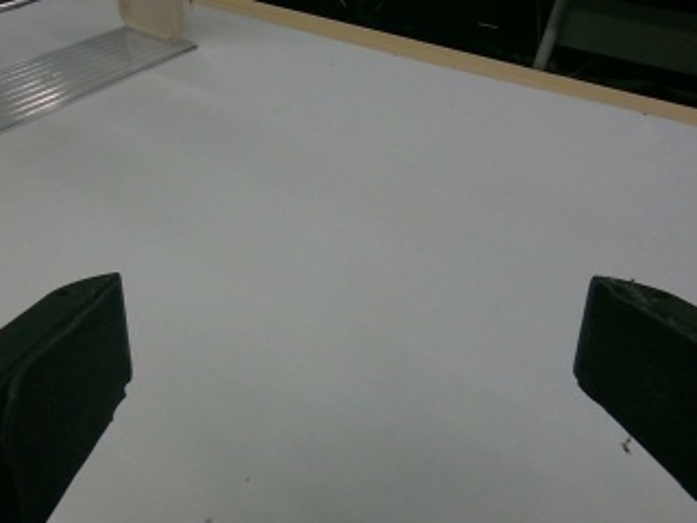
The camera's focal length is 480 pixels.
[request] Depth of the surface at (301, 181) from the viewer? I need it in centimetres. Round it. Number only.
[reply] 28
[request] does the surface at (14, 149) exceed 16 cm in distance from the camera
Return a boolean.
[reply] True
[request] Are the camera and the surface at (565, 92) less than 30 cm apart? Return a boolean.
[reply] False
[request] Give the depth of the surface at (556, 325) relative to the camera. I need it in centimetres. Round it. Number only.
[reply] 22
